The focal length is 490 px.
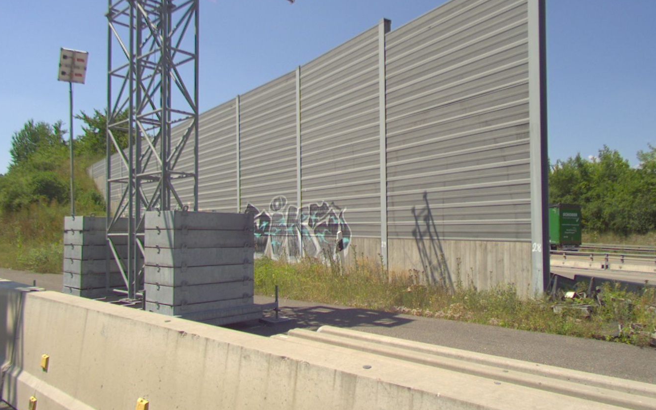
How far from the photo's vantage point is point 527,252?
27.2ft

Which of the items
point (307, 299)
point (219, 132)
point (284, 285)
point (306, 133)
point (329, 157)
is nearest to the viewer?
point (307, 299)

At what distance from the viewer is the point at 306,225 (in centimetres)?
1448

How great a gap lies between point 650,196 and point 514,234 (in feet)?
141

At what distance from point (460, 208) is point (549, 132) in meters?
2.13

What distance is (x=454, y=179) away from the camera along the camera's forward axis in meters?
9.64

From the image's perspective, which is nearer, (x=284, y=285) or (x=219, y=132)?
(x=284, y=285)

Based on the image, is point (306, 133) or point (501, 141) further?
point (306, 133)

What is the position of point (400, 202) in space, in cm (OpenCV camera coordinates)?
(162, -4, 1096)

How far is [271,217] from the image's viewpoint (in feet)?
52.8

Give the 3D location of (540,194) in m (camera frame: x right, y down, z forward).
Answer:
(3.47, -0.16, 8.04)

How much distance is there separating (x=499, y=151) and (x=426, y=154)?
1841 mm

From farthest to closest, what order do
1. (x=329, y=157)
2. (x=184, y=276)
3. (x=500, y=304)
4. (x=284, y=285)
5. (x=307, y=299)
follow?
1. (x=329, y=157)
2. (x=284, y=285)
3. (x=307, y=299)
4. (x=500, y=304)
5. (x=184, y=276)

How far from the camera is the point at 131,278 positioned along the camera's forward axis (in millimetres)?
8571

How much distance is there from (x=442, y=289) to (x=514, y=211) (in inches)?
84.1

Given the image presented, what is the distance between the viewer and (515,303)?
23.2ft

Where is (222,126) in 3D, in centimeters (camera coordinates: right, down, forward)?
(-406, -293, 1902)

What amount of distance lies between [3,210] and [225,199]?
19.3 m

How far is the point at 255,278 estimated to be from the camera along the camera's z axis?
284 inches

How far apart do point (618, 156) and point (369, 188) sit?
155 feet

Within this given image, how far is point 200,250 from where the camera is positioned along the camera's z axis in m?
6.40

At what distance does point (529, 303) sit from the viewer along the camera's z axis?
23.9 ft

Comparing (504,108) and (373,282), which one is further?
(373,282)
